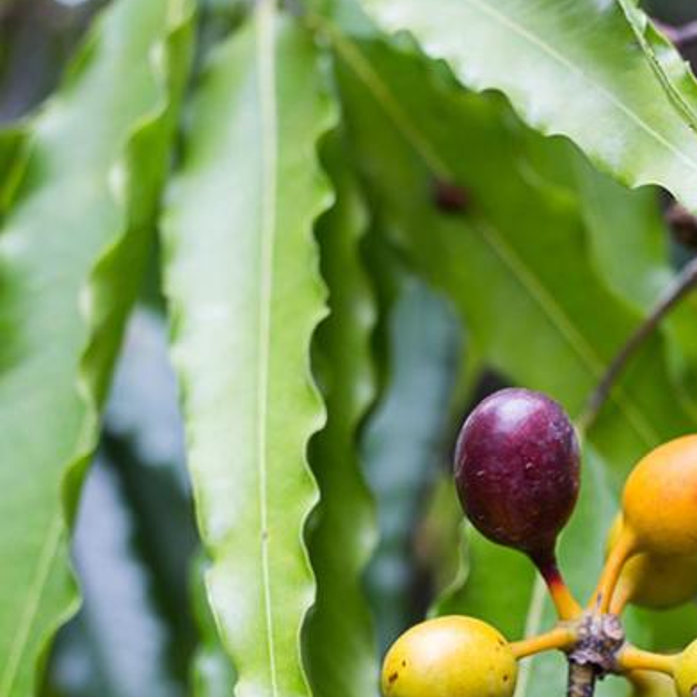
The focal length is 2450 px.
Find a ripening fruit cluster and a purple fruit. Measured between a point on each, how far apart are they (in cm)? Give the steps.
Ripening fruit cluster: pixel (635, 573), depth ≈ 33.8 cm
Purple fruit: pixel (518, 470), depth ≈ 31.8 cm
Offset across the image ≈ 2.2 cm
Depth offset = 33.8 - 31.8 = 2.0 cm
Total distance = sqrt(offset across the image^2 + depth offset^2) = sqrt(2.2^2 + 2.0^2) = 3.0 cm
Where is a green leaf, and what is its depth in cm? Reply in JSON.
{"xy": [256, 390], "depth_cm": 36.9}
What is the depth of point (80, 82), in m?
0.467
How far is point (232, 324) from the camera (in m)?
0.384
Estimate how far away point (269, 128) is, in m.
0.427
